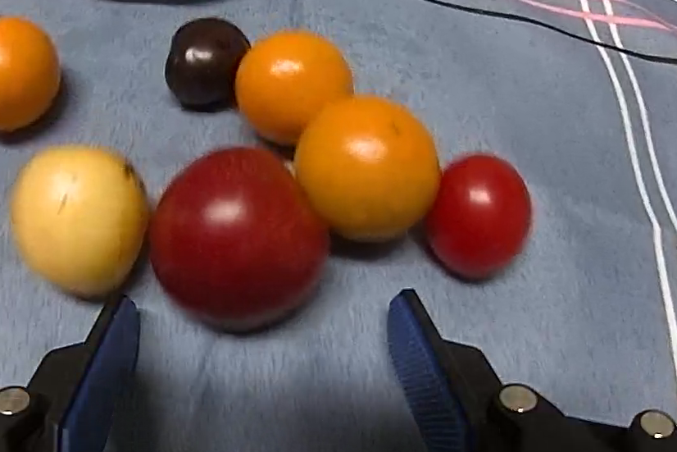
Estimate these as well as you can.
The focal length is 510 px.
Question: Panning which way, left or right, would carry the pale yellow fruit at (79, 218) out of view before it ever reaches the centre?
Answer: right

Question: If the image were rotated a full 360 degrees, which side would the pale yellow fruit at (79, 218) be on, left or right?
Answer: left

